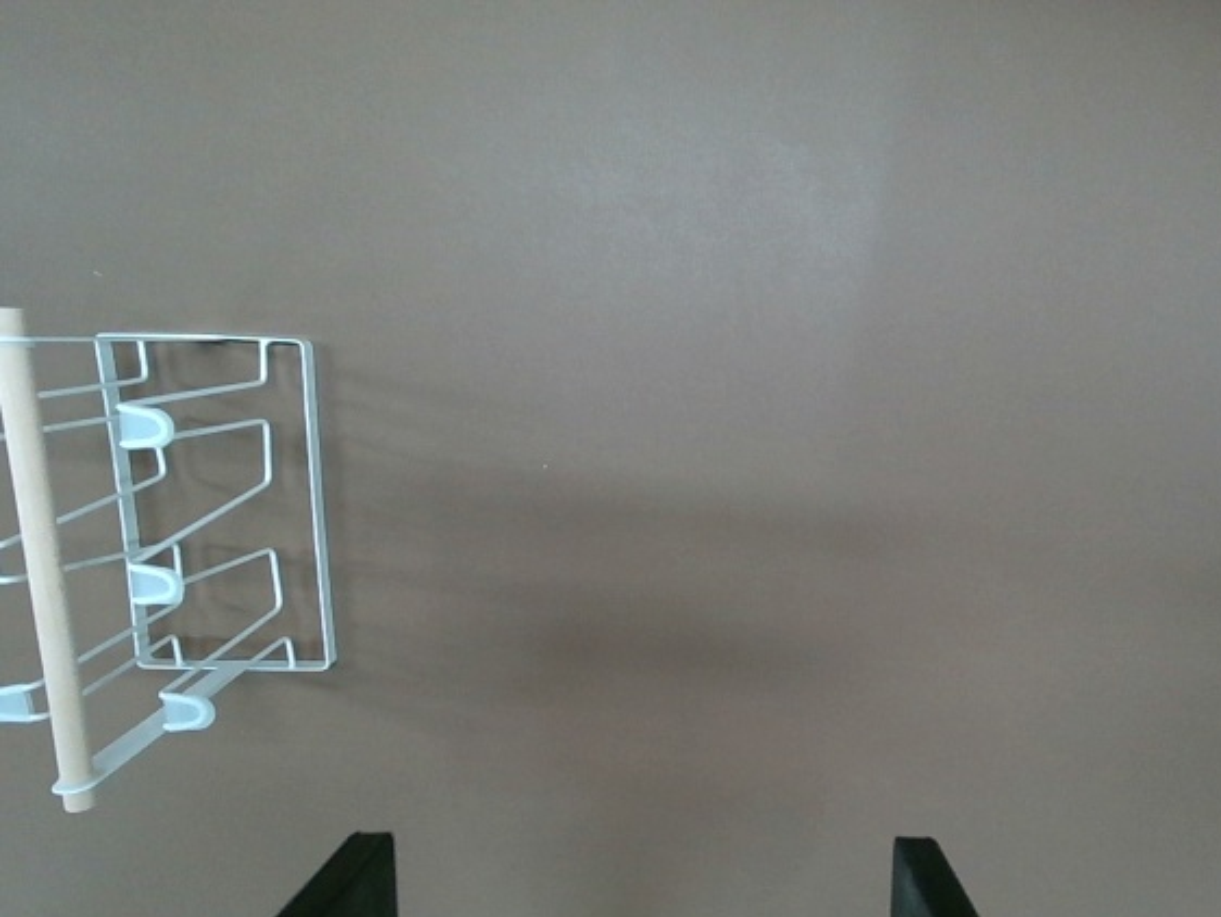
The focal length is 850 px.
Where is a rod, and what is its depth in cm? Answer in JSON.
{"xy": [44, 589], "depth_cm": 40.3}
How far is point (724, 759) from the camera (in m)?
0.62
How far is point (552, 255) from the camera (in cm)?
52.7
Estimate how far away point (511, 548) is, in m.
0.58
